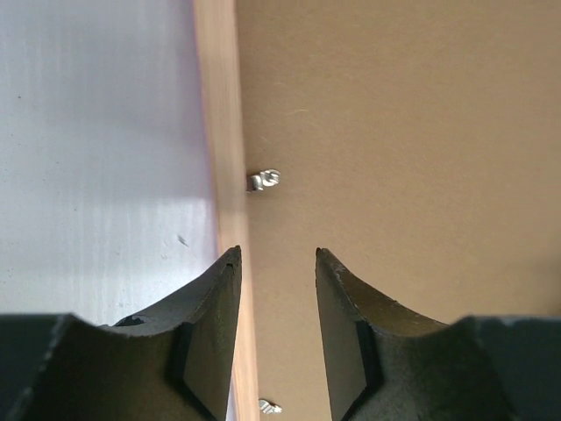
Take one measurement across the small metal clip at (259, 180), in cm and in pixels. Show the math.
Physical size ≈ 1.7 cm
Edge pixels: (247, 185), (279, 174)
Apparent size = √((279 − 247)² + (185 − 174)²) = 34 px
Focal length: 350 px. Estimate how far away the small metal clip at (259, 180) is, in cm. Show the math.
Distance = focal length × physical size ÷ apparent size = 350 × 1.7 ÷ 34 = 17.5 cm
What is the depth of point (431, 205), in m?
0.21
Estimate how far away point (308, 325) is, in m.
0.23
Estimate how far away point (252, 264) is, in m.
0.19
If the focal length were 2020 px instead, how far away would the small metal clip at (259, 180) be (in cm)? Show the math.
Distance = focal length × physical size ÷ apparent size = 2020 × 1.7 ÷ 34 = 101.0 cm
